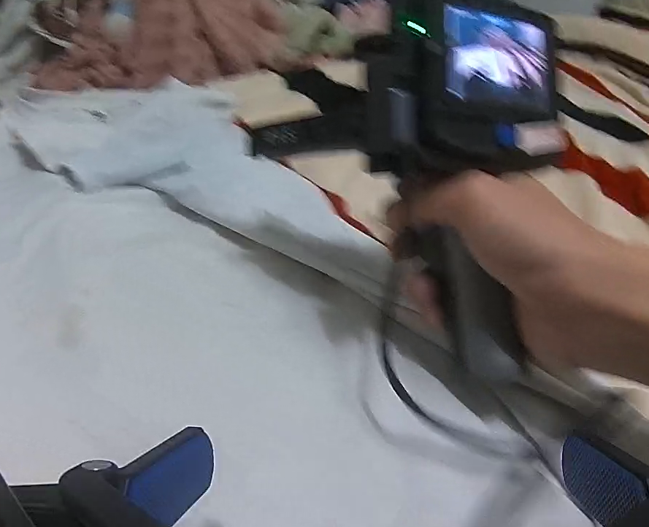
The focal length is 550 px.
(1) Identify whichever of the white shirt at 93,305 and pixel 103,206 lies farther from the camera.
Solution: pixel 103,206
